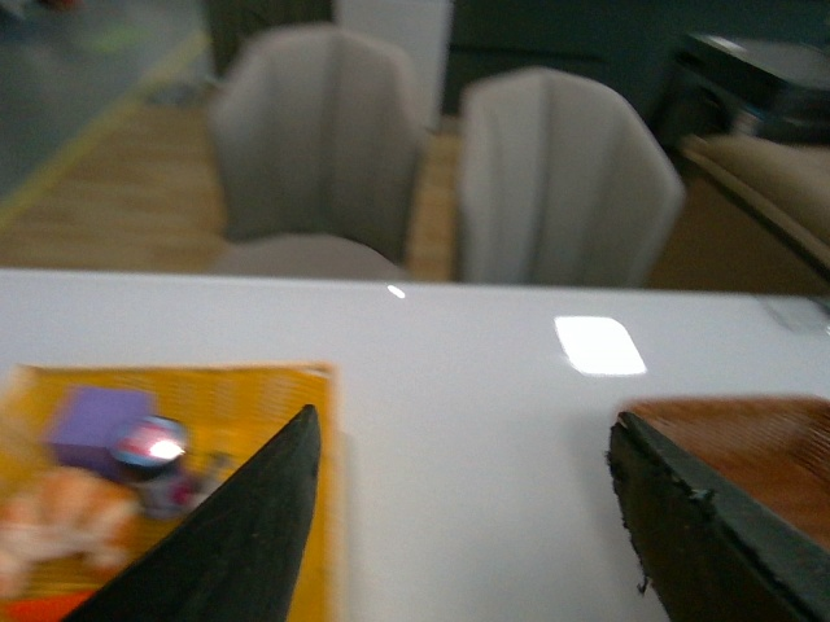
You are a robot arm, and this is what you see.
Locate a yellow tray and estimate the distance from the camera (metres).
[280, 388], 0.456 m
